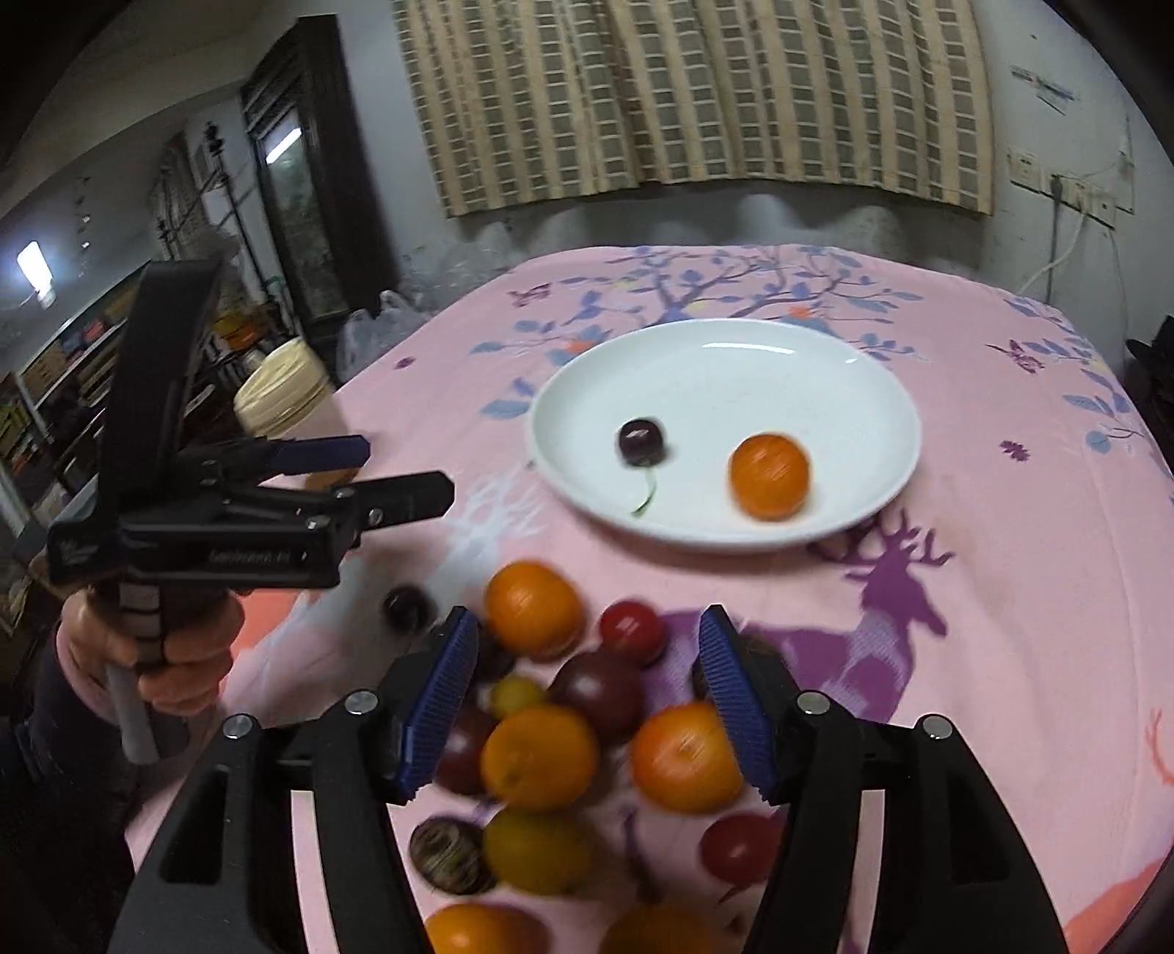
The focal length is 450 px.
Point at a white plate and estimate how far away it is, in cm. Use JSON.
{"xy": [719, 382], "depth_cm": 33.5}
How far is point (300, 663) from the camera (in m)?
0.222
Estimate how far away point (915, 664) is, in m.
0.152
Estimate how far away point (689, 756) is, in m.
0.131
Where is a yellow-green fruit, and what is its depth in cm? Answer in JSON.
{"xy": [532, 853], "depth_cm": 11.3}
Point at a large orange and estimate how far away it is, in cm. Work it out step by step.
Pixel: (536, 614)
Edges: (501, 643), (564, 579)
Size in the image = √((564 − 501)² + (643 − 579)²) = 90 px
Physical size ≈ 4.0 cm
Depth = focal length × physical size ÷ size in the image = 450 × 4.0 ÷ 90 = 20.0 cm
